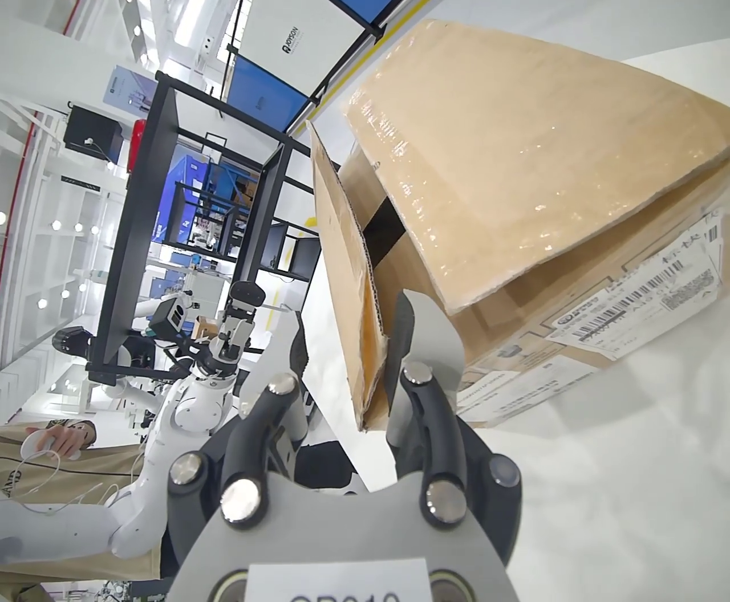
By my estimate, the surface at (558, 26) is 100.4 centimetres from the camera.
In camera coordinates, the surface at (549, 495) has a depth of 22.6 centimetres.
The segment joining the surface at (549, 495) and the surface at (632, 533) has a length of 6.1 centimetres.
Measured in 3D, the distance from the surface at (112, 98) to the surface at (167, 444) is 308.6 centimetres.
